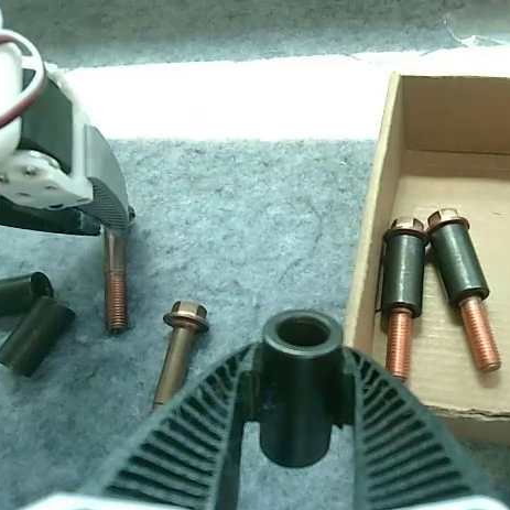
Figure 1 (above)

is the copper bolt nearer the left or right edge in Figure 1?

Left

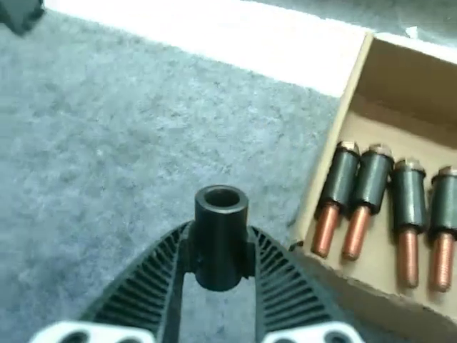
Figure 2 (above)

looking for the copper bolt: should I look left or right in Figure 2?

Right

